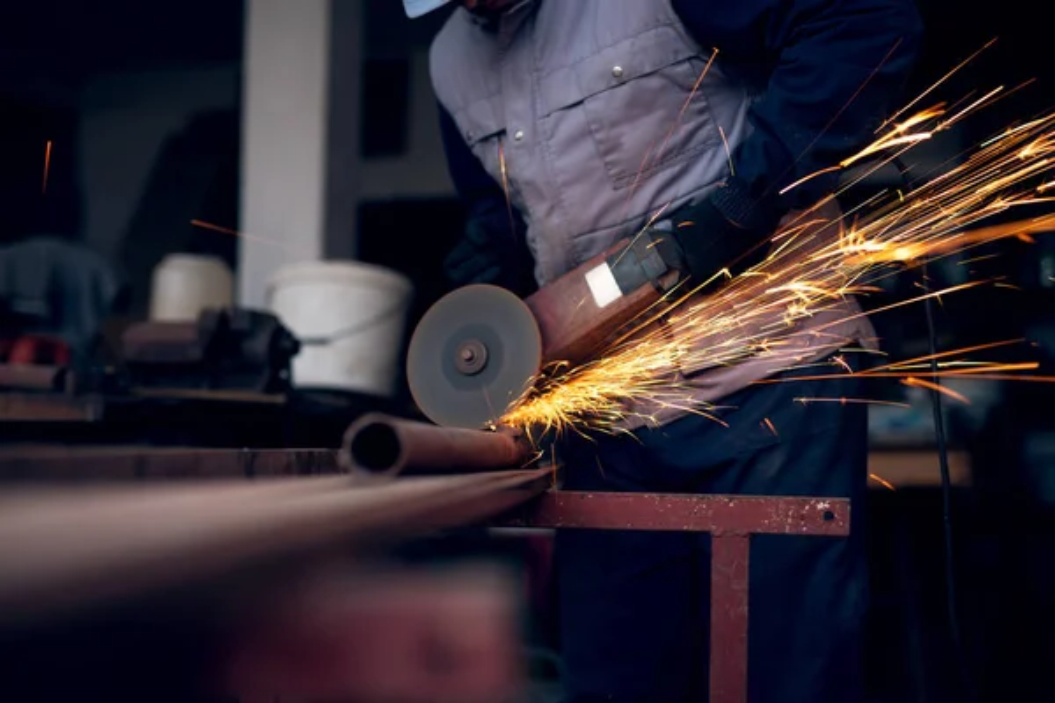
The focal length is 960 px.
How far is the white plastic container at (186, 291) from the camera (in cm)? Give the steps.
Edge pixels: (150, 287), (233, 287)
Actual span ≈ 26.0 cm
Span in pixels = 233 - 150 = 83 px
Distance = focal length · actual span / span in pixels = 960 · 26.0 / 83 = 300.7 cm
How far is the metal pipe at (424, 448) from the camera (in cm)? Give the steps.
Edge pixels: (344, 437), (526, 462)
Actual span ≈ 18.6 cm
Span in pixels = √((526 - 344)² + (462 - 437)²) = 184 px
Distance = focal length · actual span / span in pixels = 960 · 18.6 / 184 = 97.0 cm
